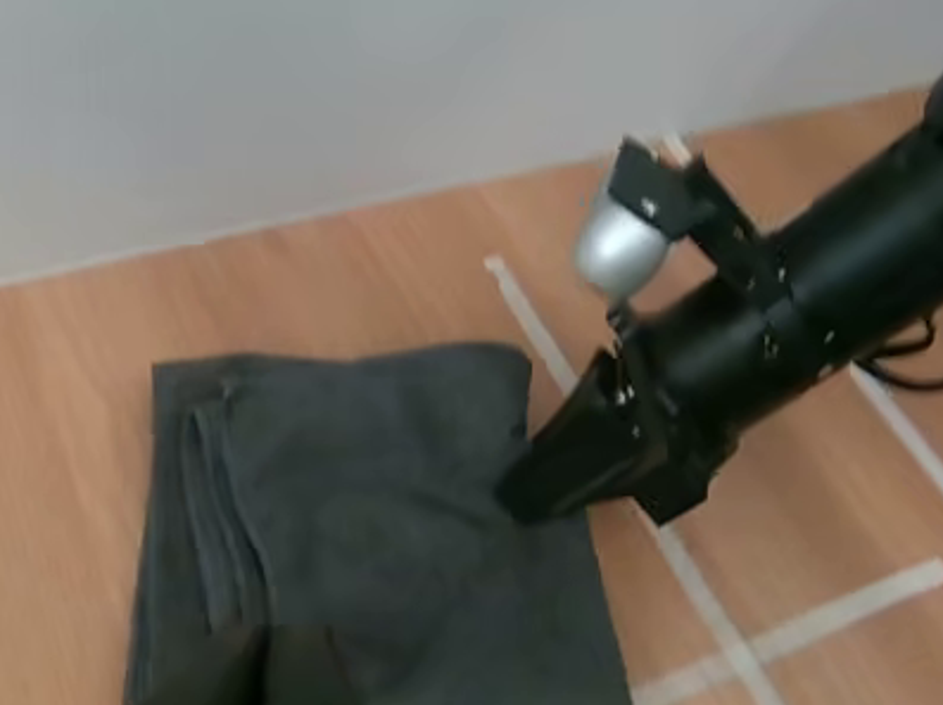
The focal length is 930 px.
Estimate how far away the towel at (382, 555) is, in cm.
39.6
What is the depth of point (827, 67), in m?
0.60
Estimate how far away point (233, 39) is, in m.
0.40
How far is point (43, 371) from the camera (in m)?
0.43
